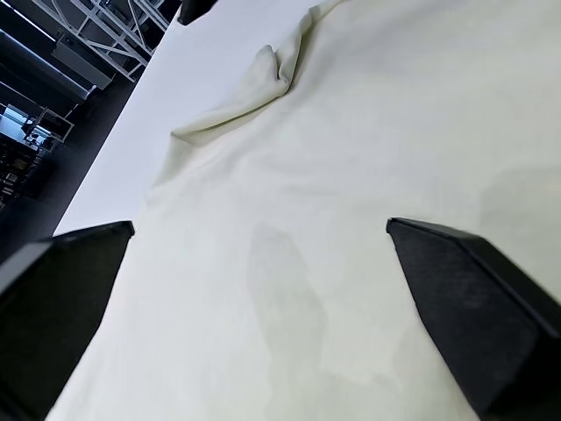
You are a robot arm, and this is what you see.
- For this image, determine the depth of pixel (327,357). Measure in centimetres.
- 11.7cm
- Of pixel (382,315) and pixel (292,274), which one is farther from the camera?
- pixel (292,274)
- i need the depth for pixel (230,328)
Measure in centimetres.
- 15.6cm
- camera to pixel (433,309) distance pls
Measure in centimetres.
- 7.4cm
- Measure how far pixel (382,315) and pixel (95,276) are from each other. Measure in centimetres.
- 10.5cm
